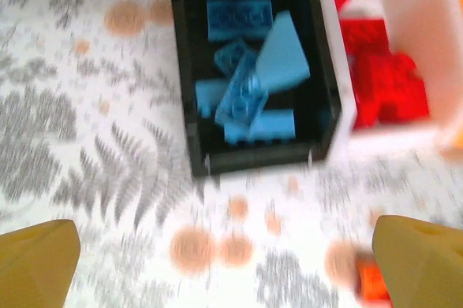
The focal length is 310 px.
Is the gap between the fingertips and the adjoining white bin @ column 430, row 9 smaller than 8.7 inches? True or false? -> False
Relative to my fingertips, how far to the side is the black bin @ column 181, row 63? -> Left 1.2 inches
How far forward of the tool tip is the black bin @ column 181, row 63, along the tool axis? -> 6.2 inches
